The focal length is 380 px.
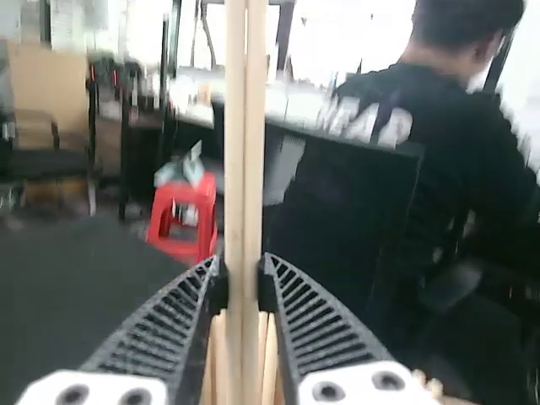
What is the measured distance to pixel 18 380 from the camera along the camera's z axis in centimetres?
31.6

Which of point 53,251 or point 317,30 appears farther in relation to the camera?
point 317,30

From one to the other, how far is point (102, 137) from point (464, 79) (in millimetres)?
2294

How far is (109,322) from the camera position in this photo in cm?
39.0

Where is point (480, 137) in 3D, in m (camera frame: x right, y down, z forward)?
(0.345, -0.095, 0.617)

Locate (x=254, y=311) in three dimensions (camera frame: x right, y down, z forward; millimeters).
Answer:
(-4, 41, 137)

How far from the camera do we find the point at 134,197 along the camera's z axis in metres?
2.45

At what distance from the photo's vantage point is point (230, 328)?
137 mm

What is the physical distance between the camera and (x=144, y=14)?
2824 millimetres

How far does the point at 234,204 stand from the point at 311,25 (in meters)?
2.71

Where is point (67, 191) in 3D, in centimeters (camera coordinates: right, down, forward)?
(-121.2, -3.9, 236.4)

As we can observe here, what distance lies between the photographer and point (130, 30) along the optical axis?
2.89 metres

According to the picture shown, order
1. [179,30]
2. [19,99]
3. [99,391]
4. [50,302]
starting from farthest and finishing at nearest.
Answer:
1. [179,30]
2. [19,99]
3. [50,302]
4. [99,391]

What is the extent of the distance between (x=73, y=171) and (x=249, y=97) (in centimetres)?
211.8

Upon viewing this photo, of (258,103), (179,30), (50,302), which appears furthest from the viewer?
(179,30)

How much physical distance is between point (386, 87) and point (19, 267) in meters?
0.60

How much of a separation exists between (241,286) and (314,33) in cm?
270.4

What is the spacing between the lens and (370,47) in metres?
2.46

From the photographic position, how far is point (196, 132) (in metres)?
2.33

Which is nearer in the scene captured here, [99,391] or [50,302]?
[99,391]

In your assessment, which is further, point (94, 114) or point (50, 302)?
point (94, 114)

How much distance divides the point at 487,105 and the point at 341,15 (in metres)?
2.13

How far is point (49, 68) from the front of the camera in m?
2.17
